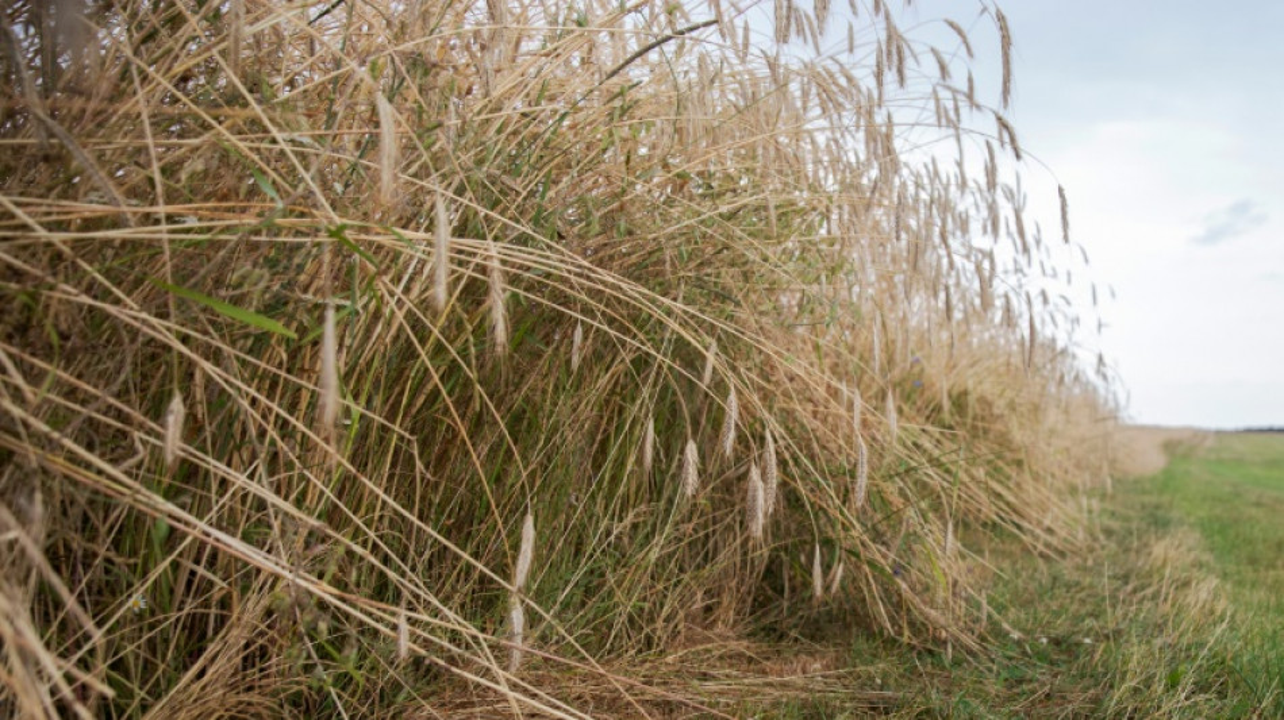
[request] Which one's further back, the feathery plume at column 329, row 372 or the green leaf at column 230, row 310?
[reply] green leaf
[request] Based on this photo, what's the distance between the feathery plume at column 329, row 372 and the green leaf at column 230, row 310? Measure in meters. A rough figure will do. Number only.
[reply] 0.24
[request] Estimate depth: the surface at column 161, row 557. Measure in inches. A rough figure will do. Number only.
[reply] 50
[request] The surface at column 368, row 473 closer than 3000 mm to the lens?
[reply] yes
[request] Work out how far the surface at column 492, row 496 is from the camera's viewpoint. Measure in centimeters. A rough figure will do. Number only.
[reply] 156
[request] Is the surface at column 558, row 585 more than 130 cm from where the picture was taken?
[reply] yes
